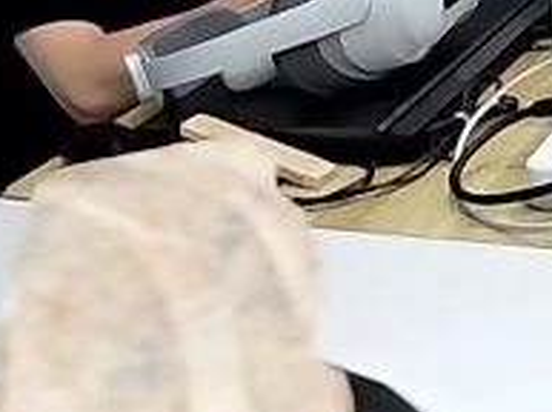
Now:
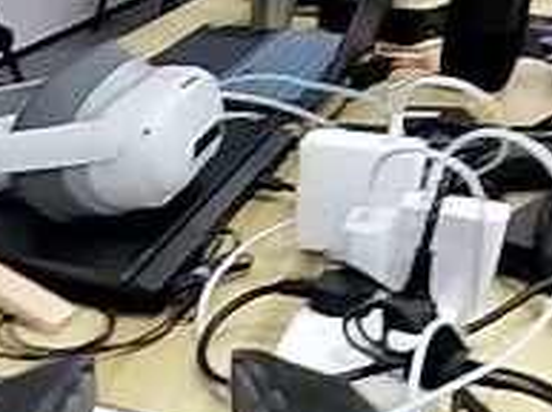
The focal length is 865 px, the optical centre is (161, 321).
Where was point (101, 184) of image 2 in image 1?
[354, 49]
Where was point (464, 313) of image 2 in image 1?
out of view
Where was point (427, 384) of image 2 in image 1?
out of view
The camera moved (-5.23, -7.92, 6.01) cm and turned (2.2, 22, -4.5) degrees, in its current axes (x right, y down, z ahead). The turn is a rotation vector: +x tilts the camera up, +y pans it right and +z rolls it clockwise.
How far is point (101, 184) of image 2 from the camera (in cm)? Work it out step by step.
In image 1: (354, 49)
Lens distortion: small
Without the rotation = (354, 49) rotated by (-2.2, -22, 4.5) degrees = (37, 92)
Parallax in y = 92 − 184 = -92 px
Pixels from centre = 92 − 321 = -229 px
Depth = (focal length × move down − pixels from centre × move ahead) / parallax = (865 × (-7.92) − (-229) × 6.01) / (-92) = (-6850.8 − (-1376.29)) / (-92) = -5474.51 / (-92) = 59.5 cm
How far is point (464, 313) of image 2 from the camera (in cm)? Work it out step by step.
In image 1: out of view, so can't triangulate
Estimated depth ≈ 51.0 cm
